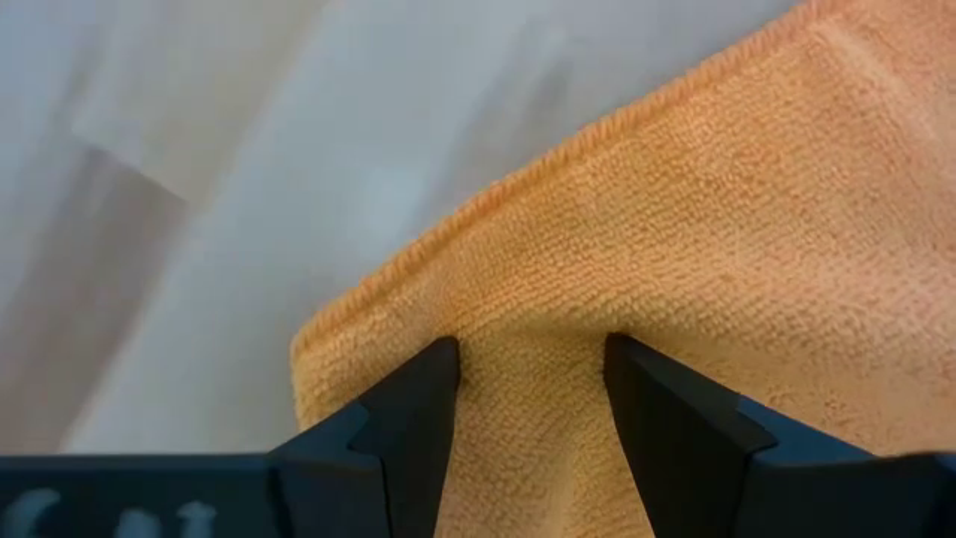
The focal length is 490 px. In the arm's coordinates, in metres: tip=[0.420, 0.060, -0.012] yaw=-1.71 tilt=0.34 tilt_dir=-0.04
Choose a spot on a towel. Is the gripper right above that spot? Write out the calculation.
Towel: pixel (531, 317)
Where the gripper would land: (527, 358)
Gap right in the picture ≈ 0.000 m
Gap up in the picture ≈ 0.011 m
Picture right, in the arm's axes = (cos(yaw), sin(yaw)) = (cos(-1.71), sin(-1.71)) = (-0.139, -0.990)
Picture up, in the arm's axes = (-sin(yaw), cos(yaw)) = (0.990, -0.139)
Move = gap right · picture right + gap up · picture up = 0.000 · (-0.139, -0.990) + 0.011 · (0.990, -0.139) = (0.011, -0.002) m
Goal = tip + move = (0.420, 0.060) + (0.011, -0.002) = (0.431, 0.058) m
Distance to move = √(0.011² + (-0.002)²) = 0.011 m
Lined up (within 0.02 m)? 0.011 < 0.02, so yes
